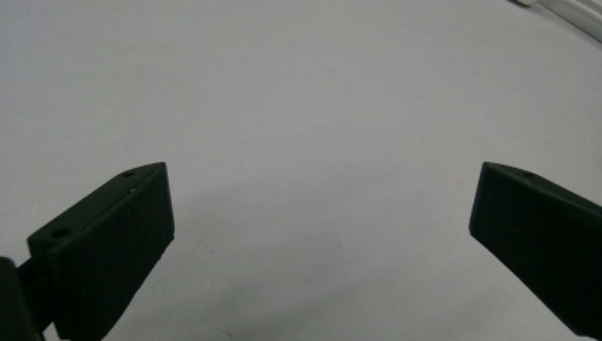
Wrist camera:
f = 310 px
How far from the camera would you say point 87,142 is?
149 mm
What's the camera depth reading for point 321,118?
183 mm
Checking: how far is point 102,293 from my camera right now?
62 mm
Which has the lower depth value, point 39,212 or point 548,34?
Point 39,212
